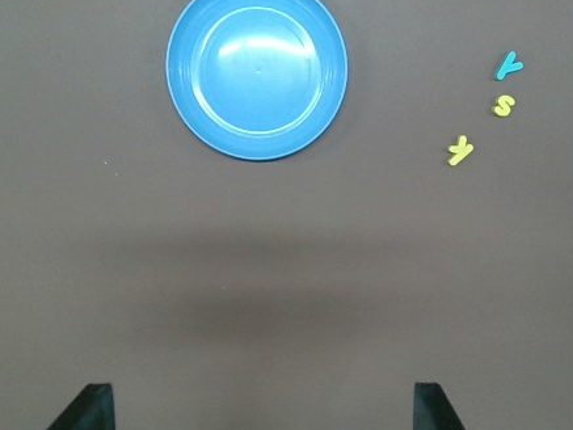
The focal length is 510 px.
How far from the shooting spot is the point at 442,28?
571 mm

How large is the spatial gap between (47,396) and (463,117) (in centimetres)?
62.0

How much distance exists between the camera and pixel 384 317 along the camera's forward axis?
0.64 metres

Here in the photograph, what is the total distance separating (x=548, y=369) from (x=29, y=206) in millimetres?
684

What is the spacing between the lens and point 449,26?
0.57m

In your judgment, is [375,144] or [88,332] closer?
[375,144]

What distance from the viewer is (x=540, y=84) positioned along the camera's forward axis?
58.6cm

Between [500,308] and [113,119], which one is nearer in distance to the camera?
[113,119]

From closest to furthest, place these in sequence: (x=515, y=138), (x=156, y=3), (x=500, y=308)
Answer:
(x=156, y=3) → (x=515, y=138) → (x=500, y=308)

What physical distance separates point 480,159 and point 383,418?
14.06 inches

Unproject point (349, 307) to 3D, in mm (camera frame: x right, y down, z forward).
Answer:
(79, 115, 636)

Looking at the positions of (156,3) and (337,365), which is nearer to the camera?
(156,3)

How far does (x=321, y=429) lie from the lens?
26.37 inches

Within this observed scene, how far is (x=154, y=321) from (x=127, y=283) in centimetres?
5.8

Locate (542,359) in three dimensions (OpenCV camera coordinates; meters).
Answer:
(0.335, 0.189, 0.658)

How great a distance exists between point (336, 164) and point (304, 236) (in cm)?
9.5

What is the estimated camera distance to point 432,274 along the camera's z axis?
631 mm

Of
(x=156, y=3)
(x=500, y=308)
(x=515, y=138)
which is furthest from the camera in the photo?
(x=500, y=308)

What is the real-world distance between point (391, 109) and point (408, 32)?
89 millimetres

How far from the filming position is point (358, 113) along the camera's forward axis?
58.8cm

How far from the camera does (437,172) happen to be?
1.984 feet

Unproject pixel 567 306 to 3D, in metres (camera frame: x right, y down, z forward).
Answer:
(0.361, 0.117, 0.644)

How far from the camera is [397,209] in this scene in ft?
2.01
